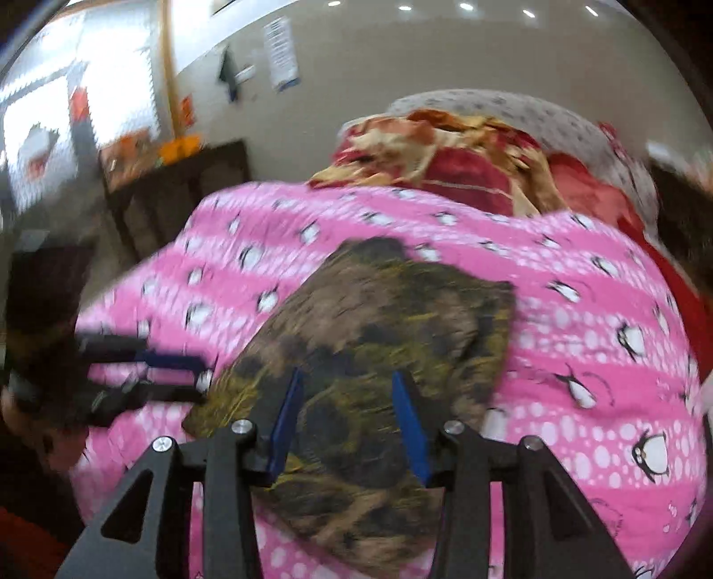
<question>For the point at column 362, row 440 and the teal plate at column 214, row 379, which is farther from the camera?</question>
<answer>not in view</answer>
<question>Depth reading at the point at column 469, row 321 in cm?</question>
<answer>23.0</answer>
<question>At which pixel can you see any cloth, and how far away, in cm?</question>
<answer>column 379, row 339, 22.3cm</answer>
